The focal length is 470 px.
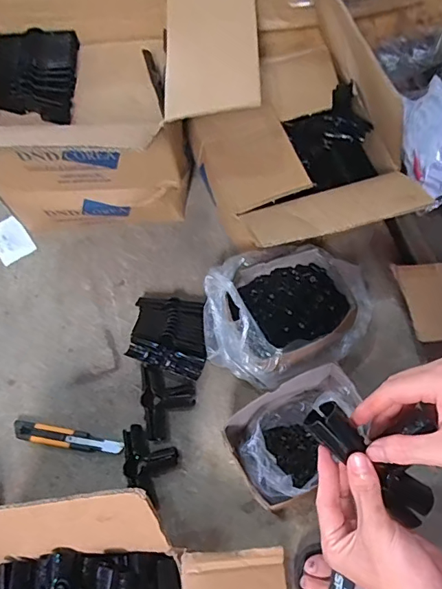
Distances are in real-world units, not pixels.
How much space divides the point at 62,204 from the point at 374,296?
56.2 cm

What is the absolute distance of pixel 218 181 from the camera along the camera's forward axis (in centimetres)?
82.9

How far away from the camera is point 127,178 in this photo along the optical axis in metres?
0.829

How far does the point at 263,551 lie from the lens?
1.879 feet

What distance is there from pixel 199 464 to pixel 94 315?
0.334 m

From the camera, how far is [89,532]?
532mm

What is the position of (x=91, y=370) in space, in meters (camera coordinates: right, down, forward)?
(-0.218, 0.144, 0.840)

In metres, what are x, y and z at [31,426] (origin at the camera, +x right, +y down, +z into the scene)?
(-0.308, 0.230, 0.795)

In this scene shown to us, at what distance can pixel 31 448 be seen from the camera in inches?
30.94

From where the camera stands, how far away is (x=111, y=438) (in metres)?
0.770

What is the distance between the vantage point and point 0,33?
36.15 inches

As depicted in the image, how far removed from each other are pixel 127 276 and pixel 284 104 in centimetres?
41.8

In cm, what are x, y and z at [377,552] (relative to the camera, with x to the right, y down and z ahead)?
(11.5, 19.2, 30.8)

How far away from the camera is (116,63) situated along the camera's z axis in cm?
90.9

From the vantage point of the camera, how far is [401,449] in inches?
12.84

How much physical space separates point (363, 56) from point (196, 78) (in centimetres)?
24.2

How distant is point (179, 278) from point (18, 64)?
410 millimetres

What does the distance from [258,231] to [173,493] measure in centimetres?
42.2
